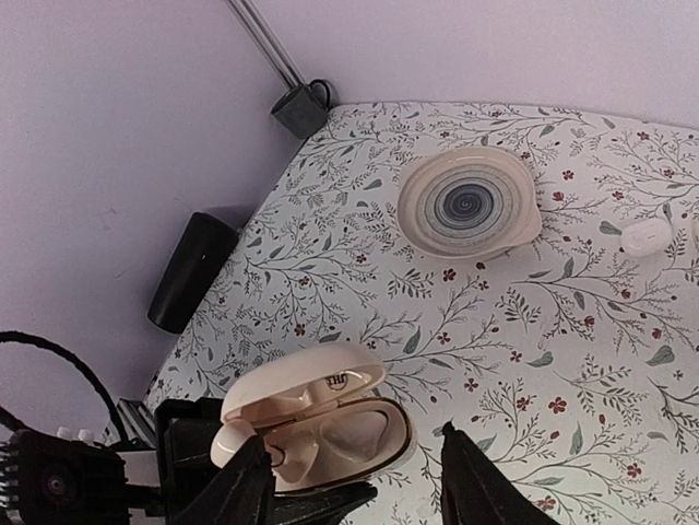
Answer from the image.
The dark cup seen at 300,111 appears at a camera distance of 70 cm.
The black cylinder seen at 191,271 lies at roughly 59 cm from the camera.
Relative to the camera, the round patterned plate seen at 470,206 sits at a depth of 46 cm.
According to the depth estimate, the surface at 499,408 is 33 cm from the camera.
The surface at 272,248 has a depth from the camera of 60 cm.
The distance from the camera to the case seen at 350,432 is 10 cm.
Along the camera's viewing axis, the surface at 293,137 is 79 cm out.
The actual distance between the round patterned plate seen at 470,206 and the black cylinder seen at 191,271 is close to 45 cm.
